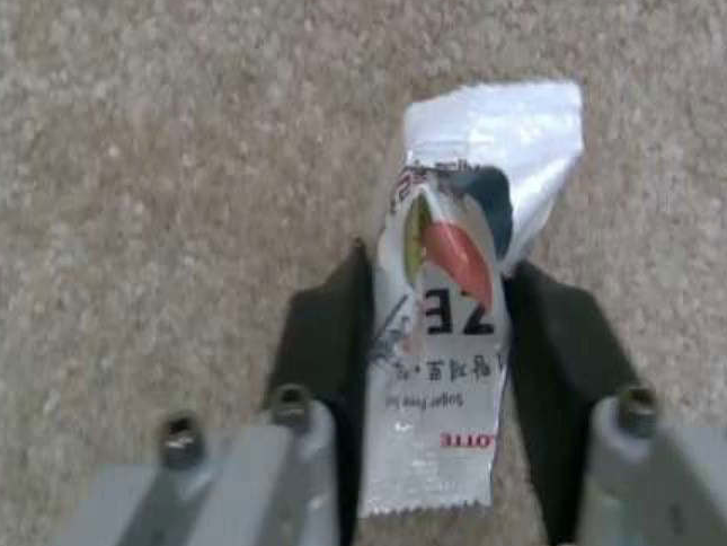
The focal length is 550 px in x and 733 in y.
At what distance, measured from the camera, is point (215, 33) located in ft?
0.469

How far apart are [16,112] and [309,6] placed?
3.07 inches

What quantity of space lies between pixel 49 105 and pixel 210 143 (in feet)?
0.141

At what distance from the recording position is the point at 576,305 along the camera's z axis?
0.103 metres

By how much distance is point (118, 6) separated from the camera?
14.5cm

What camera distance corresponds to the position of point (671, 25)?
140 mm

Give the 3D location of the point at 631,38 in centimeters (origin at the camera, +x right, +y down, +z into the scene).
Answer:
(7.0, -4.6, 14.0)

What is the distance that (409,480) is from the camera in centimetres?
12.4

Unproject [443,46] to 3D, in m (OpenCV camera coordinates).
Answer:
(0.021, -0.044, 0.141)

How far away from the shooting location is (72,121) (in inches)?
5.63

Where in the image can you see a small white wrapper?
[442, 360]

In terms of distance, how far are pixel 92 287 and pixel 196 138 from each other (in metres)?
0.038

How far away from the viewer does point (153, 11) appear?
0.145 m

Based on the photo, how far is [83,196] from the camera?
141 mm
